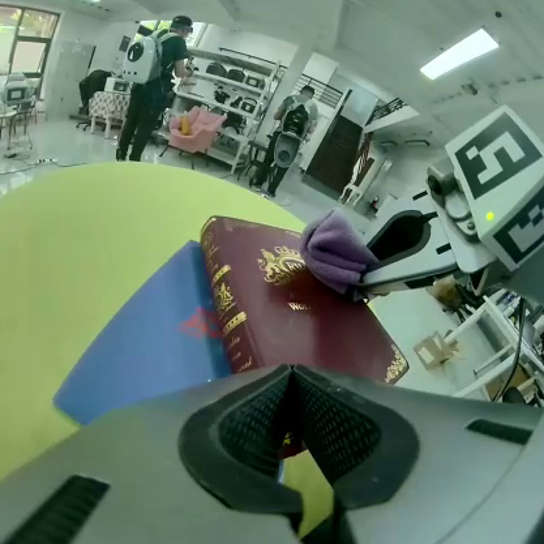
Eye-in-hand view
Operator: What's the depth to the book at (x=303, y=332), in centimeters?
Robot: 15.3 centimeters.
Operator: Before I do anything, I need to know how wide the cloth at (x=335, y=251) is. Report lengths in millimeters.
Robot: 58 millimeters.
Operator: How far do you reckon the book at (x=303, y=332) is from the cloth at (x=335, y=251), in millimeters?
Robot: 84 millimeters.
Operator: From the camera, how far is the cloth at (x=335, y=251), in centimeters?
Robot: 18.8 centimeters.
